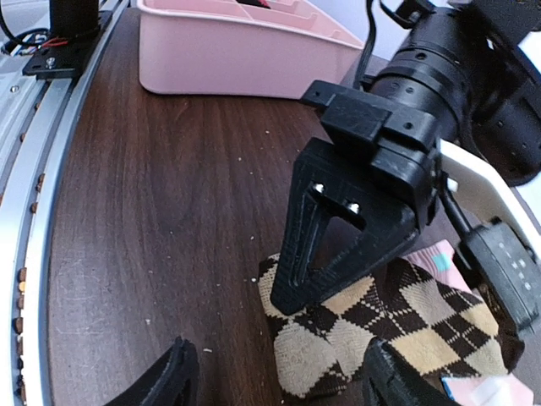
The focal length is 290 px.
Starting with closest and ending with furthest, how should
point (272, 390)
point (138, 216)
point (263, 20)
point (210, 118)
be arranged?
point (272, 390) < point (138, 216) < point (210, 118) < point (263, 20)

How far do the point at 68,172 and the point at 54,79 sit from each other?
0.441ft

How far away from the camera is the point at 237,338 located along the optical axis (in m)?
0.139

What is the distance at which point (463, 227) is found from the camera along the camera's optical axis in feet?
0.361

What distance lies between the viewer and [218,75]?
240 mm

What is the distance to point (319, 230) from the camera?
148 millimetres

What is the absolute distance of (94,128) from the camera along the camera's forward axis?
191 mm

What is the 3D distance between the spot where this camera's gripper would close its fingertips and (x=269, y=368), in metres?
0.054

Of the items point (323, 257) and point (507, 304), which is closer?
point (507, 304)

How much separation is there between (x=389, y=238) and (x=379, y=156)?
0.035 meters

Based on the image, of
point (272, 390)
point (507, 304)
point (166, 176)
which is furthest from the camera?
point (166, 176)

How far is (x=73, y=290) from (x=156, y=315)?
0.048m

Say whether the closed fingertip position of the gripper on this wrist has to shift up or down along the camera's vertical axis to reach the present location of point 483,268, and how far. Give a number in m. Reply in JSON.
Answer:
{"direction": "up", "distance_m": 0.028}

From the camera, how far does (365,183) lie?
0.123m

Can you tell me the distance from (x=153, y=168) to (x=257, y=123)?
0.110m

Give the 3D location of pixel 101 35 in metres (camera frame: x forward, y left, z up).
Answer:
(0.277, 0.221, 0.212)

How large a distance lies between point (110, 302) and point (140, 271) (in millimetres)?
25

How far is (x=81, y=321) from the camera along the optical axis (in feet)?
0.375

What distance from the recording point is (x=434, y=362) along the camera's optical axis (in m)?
0.152

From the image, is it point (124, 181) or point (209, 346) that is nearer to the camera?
point (209, 346)

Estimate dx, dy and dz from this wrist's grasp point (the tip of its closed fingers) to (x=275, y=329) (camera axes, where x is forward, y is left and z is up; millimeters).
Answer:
(48, 1, -12)

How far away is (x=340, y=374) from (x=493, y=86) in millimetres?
188

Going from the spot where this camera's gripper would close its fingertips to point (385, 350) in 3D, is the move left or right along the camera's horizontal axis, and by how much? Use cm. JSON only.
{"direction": "right", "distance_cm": 3.3}

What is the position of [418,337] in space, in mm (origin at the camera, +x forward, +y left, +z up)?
(161, -96, -91)

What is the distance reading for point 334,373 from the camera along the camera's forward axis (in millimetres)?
117

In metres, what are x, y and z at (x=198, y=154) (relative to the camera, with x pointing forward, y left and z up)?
(0.211, 0.058, 0.035)

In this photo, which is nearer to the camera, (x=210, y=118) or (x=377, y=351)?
(x=377, y=351)
